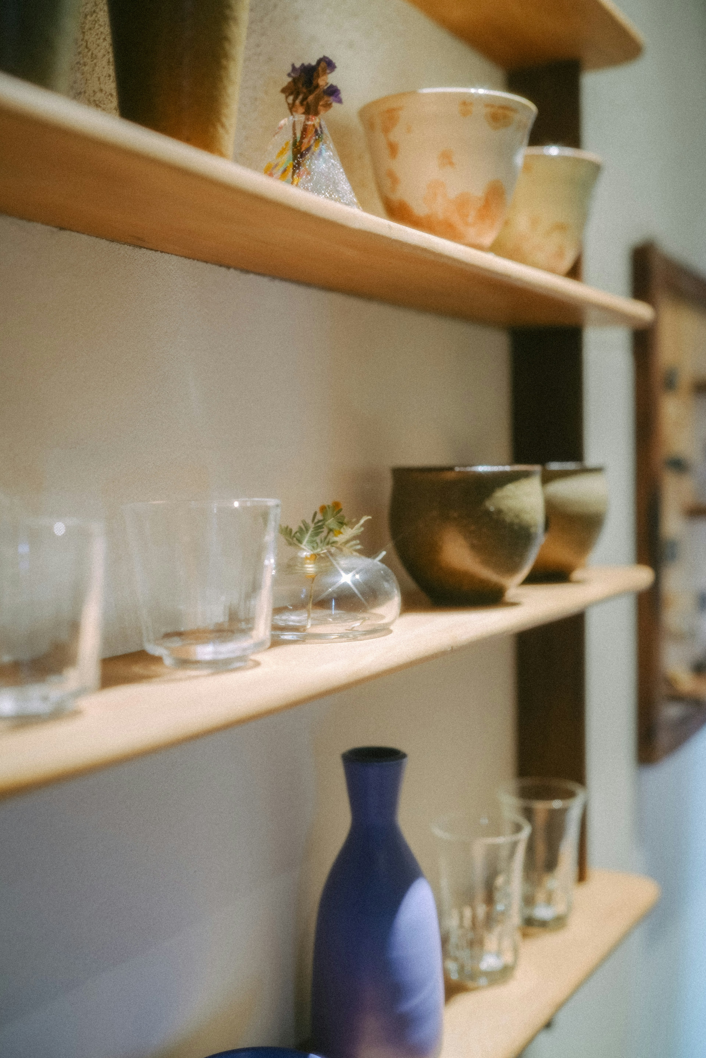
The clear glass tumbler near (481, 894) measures 2.0 inches across.
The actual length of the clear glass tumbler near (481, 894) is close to 4.3 inches.
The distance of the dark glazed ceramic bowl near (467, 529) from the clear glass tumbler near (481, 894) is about 9.4 inches.
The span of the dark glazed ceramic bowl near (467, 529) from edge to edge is 3.5 inches.
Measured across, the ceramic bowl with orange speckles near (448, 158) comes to 3.5 inches.
